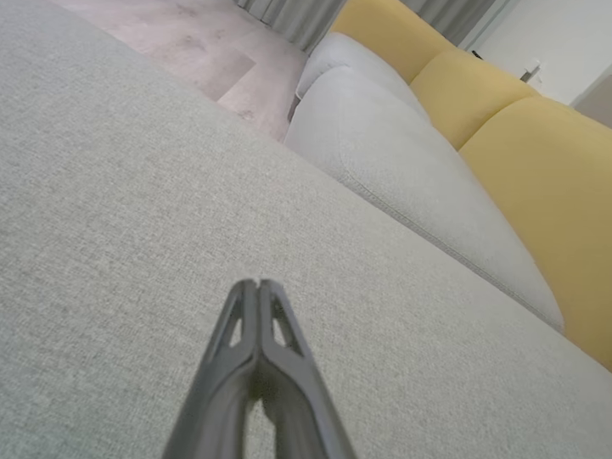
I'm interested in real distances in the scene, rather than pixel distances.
Now find how far point column 477, row 344 is from point column 68, row 400. Roughly is fine.

Approximately 30 centimeters

I want the one farther from the camera, point column 102, row 426 or point column 477, row 344.

Point column 477, row 344

How far away from the viewer does point column 363, row 429 sit? Roughly is fine.

Approximately 20 centimeters

Give me the depth of point column 68, row 400. Roughly is fine.

Approximately 13 centimeters

